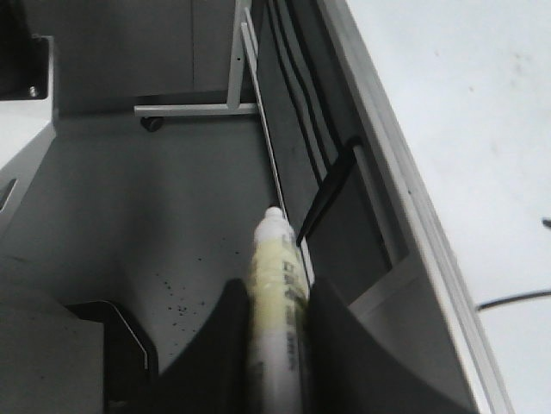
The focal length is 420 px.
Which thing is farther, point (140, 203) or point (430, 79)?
point (140, 203)

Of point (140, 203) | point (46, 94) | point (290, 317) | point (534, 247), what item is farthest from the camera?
point (140, 203)

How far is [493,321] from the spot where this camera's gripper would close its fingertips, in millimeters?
181

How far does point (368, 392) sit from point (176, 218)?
1.157 m

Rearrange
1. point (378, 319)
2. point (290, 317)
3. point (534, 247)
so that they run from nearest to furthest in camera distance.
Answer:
point (290, 317) < point (534, 247) < point (378, 319)

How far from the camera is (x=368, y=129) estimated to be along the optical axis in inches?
13.11

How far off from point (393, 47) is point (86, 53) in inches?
37.37

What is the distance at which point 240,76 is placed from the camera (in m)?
1.216

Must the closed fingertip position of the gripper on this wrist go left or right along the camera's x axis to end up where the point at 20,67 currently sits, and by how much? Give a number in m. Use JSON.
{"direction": "left", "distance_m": 0.229}

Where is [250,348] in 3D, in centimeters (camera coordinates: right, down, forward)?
(-0.6, 3.3, 9.2)

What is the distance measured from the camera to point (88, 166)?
1216 millimetres

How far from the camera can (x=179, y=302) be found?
42.03 inches

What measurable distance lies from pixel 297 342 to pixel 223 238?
1100mm

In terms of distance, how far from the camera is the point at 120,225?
1.142 metres

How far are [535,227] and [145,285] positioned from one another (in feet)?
3.217

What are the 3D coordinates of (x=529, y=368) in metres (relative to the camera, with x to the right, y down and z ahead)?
(0.135, 0.092, 0.229)

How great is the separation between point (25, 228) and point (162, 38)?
1.970 ft

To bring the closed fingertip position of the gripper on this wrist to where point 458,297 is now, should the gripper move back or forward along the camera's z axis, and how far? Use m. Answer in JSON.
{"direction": "forward", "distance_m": 0.138}

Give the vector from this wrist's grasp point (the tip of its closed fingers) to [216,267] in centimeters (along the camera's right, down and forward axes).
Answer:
(-16.9, 15.5, 101.5)

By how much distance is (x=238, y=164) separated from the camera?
1306mm

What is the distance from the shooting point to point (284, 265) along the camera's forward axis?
4.59 inches

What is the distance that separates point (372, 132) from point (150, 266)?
2.966 feet

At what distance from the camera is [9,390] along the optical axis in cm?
56.9

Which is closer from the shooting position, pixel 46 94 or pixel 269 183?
pixel 46 94

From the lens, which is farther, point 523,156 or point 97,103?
point 97,103

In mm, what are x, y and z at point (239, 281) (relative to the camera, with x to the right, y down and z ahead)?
(-11, 23, 114)

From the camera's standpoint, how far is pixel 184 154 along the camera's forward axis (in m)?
1.289
